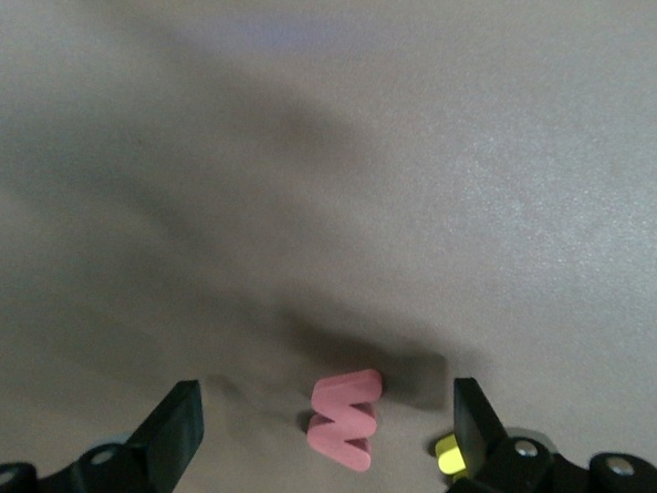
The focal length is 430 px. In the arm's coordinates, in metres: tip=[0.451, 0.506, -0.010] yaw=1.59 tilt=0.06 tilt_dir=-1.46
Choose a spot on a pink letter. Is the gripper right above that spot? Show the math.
Pink letter: at (345, 420)
Spot straight below the gripper: (328, 384)
Gap right in the image ≈ 0.007 m
Gap up in the image ≈ -0.005 m
Image right, in the arm's axes = (cos(yaw), sin(yaw)) = (cos(1.59), sin(1.59)) = (-0.019, 1.000)
Image up, in the arm's axes = (-sin(yaw), cos(yaw)) = (-1.000, -0.019)
Move = gap right × image right + gap up × image up = 0.007 × (-0.019, 1.000) + (-0.005) × (-1.000, -0.019) = (0.005, 0.007) m
Goal = tip + move = (0.451, 0.506) + (0.005, 0.007) = (0.456, 0.513) m
Length of the move = √(0.005² + 0.007²) = 0.009 m
Lined up (within 0.02 m)? 0.009 < 0.02, so yes
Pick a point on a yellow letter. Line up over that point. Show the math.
Yellow letter: at (447, 455)
Spot straight below the gripper: (328, 384)
Gap right in the image ≈ 0.044 m
Gap up in the image ≈ -0.021 m
Image right, in the arm's axes = (cos(yaw), sin(yaw)) = (cos(1.59), sin(1.59)) = (-0.019, 1.000)
Image up, in the arm's axes = (-sin(yaw), cos(yaw)) = (-1.000, -0.019)
Move = gap right × image right + gap up × image up = 0.044 × (-0.019, 1.000) + (-0.021) × (-1.000, -0.019) = (0.020, 0.044) m
Goal = tip + move = (0.451, 0.506) + (0.020, 0.044) = (0.471, 0.550) m
Length of the move = √(0.020² + 0.044²) = 0.048 m
Lined up to begin with (within 0.02 m)? 0.048 ≥ 0.02, so no
